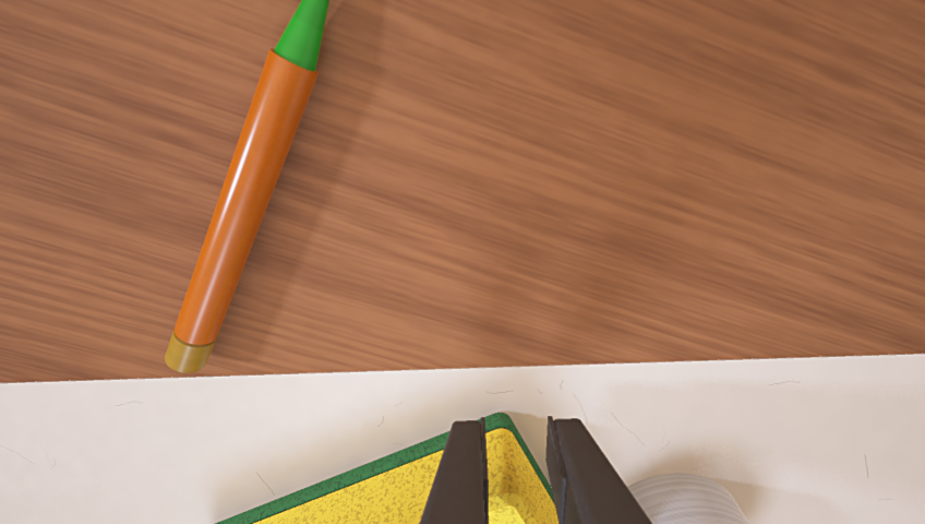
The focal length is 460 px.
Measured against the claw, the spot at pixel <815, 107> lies right.
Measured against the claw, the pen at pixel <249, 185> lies left.
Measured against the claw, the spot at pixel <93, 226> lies left.
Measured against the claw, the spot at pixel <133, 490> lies left.
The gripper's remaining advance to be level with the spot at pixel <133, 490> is 2 cm.
